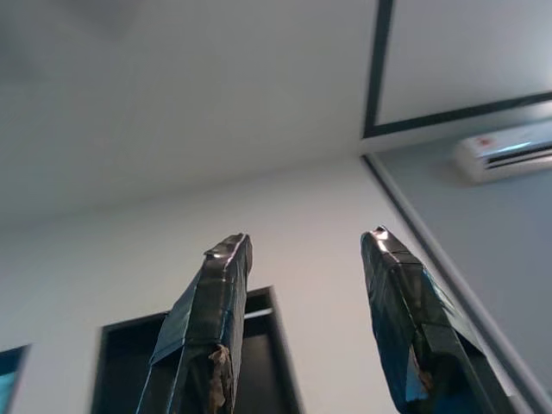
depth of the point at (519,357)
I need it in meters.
roughly 0.861m

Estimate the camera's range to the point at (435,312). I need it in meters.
roughly 0.068m

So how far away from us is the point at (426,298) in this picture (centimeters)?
roughly 7.1cm

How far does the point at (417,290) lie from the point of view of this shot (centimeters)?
roughly 7.3cm

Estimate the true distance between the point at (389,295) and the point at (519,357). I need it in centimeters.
roughly 103.9cm

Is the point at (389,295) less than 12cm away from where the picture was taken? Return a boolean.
true

